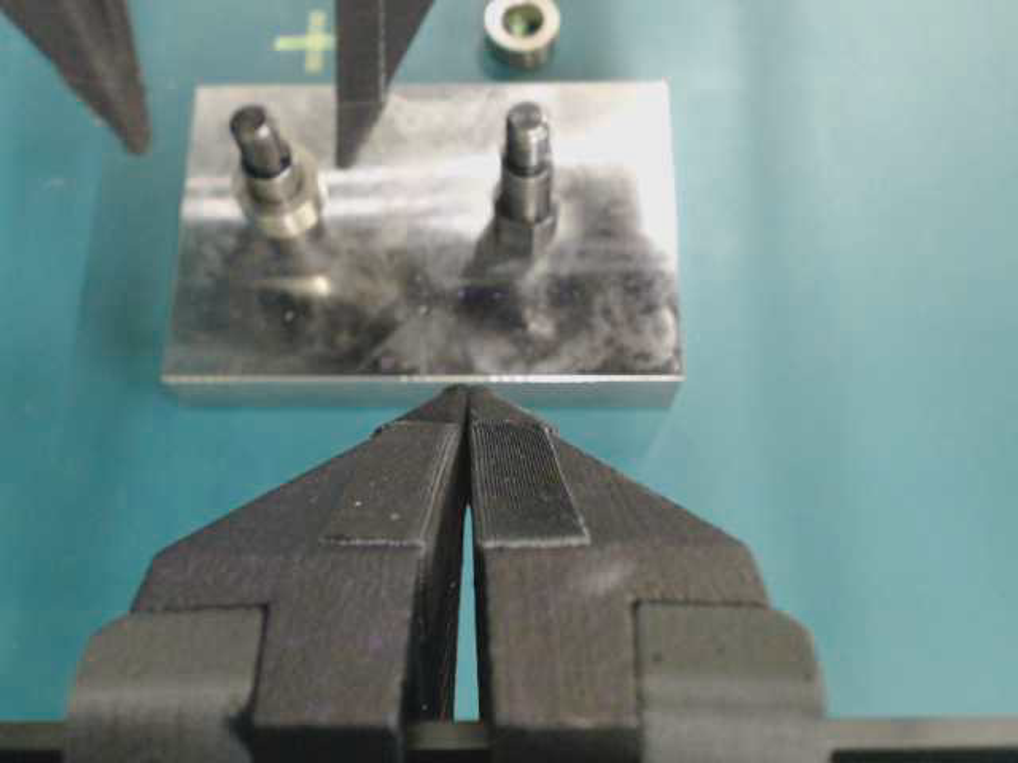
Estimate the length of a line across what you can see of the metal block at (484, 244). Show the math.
Real size ≈ 14.6 cm
Endpoints: (180, 244), (676, 244)
Apparent size = 676 − 180 = 496 px
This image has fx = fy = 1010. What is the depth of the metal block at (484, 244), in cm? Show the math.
Distance = focal length × real size ÷ apparent size = 1010 × 14.6 ÷ 496 = 29.7 cm
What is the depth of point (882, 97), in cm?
33.6
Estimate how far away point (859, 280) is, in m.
0.314
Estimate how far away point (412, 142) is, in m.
0.308
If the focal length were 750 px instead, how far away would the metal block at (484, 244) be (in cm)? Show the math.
Distance = focal length × real size ÷ apparent size = 750 × 14.6 ÷ 496 = 22.1 cm
